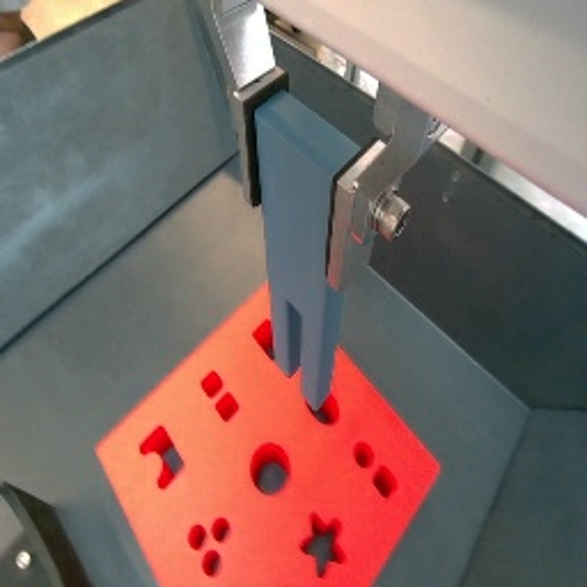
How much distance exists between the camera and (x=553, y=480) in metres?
0.34

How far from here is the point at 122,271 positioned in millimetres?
481

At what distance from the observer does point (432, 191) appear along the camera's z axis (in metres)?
0.39

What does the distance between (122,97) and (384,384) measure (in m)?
0.45

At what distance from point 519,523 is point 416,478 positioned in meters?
0.11

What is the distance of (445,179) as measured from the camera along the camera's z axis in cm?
37.6

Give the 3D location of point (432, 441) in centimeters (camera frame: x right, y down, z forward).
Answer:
(15.9, 12.2, 39.0)

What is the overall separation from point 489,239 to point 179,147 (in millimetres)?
427

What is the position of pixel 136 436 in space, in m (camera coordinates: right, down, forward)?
(-0.143, 0.102, 0.338)

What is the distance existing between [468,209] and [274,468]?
0.28 meters

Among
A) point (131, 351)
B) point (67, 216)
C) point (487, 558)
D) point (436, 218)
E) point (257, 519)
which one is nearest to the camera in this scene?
point (257, 519)

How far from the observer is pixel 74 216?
1.526 ft

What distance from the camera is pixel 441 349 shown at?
17.27 inches

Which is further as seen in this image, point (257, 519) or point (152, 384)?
point (152, 384)

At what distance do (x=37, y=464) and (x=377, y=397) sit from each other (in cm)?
35.7

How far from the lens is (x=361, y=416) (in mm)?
350

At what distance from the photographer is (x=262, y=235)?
20.21 inches

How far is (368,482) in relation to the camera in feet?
1.06

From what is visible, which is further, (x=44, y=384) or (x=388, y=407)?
(x=44, y=384)

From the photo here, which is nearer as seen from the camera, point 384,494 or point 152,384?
point 384,494

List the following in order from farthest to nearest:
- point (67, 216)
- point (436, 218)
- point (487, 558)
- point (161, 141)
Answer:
point (161, 141)
point (67, 216)
point (436, 218)
point (487, 558)

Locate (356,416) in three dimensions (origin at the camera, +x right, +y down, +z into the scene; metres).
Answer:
(0.068, 0.090, 0.350)

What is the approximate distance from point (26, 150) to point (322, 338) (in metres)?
0.46
